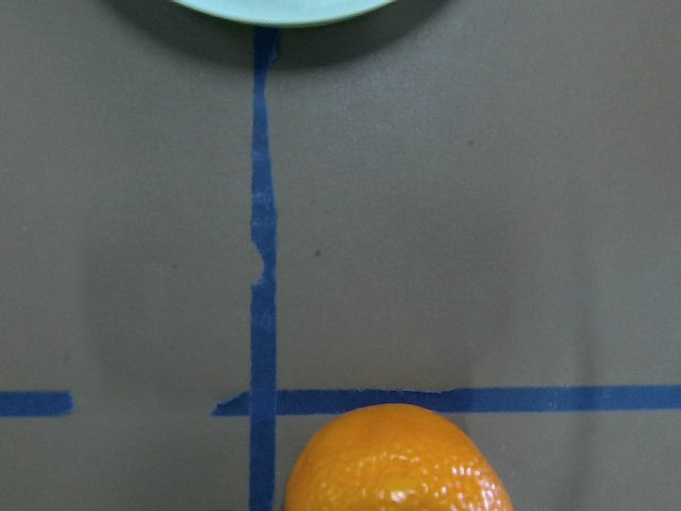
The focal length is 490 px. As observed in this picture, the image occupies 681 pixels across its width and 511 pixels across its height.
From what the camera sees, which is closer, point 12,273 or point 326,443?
point 326,443

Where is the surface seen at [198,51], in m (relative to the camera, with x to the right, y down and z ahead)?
(-0.056, -0.078, 0.191)

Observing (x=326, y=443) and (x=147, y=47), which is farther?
(x=147, y=47)

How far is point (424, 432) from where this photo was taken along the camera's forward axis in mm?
158

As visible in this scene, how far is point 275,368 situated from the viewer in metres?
0.189

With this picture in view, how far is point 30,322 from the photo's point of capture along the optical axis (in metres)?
0.186

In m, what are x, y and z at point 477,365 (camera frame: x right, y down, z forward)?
(0.053, 0.044, 0.193)

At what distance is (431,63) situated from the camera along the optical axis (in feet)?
0.638

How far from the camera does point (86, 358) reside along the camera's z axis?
7.36 inches

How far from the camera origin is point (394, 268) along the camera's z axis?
0.631 ft

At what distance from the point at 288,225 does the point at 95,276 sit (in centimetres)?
7.6

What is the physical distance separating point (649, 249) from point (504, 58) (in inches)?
3.77

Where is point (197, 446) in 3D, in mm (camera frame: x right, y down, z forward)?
(-55, 74, 188)

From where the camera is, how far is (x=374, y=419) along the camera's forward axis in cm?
16.3

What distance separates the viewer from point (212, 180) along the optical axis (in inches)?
7.49

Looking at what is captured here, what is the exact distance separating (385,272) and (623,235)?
0.315 feet

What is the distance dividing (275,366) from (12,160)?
128 millimetres

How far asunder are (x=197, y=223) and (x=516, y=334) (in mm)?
132

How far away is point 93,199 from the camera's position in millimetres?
188

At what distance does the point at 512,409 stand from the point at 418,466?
0.212ft
